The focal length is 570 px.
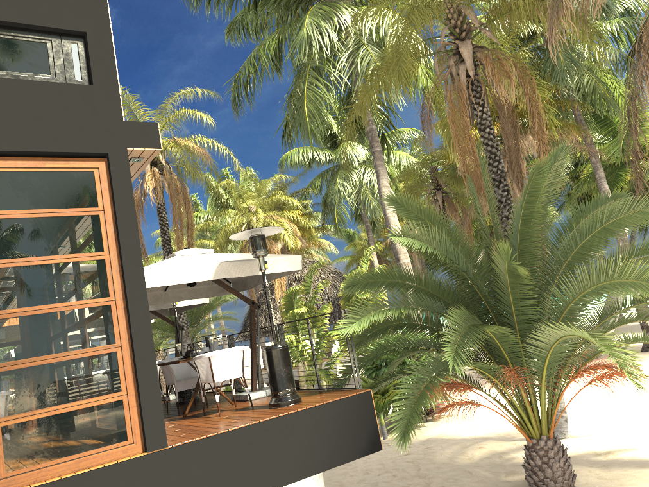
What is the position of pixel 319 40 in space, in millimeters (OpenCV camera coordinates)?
(-118, -4988, 13864)

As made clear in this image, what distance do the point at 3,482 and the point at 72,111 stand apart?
3386 mm

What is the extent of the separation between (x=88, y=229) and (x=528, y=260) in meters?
5.33

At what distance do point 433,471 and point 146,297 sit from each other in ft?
19.6

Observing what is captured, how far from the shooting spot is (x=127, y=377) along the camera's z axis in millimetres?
5427

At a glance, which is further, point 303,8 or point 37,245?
point 303,8

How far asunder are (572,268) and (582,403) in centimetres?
729

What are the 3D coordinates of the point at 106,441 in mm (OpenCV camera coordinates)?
(-1988, 1803, 5226)

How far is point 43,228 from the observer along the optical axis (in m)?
5.32

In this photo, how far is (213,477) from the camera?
18.4 ft

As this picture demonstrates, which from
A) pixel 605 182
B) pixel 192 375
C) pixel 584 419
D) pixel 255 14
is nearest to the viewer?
pixel 192 375

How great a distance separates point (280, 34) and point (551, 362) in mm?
12264

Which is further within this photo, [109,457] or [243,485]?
[243,485]

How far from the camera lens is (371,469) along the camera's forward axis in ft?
33.0

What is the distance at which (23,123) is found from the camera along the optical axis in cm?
533

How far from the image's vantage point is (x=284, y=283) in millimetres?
24817

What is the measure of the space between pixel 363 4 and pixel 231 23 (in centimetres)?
455

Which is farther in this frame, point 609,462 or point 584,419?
point 584,419

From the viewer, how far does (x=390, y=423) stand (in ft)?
47.1

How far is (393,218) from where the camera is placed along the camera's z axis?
15.3m

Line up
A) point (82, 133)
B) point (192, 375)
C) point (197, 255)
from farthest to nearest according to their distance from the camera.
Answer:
1. point (192, 375)
2. point (197, 255)
3. point (82, 133)

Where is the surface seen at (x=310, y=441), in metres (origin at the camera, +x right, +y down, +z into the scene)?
(-0.16, 2.17, 6.27)

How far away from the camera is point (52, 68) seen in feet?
18.6
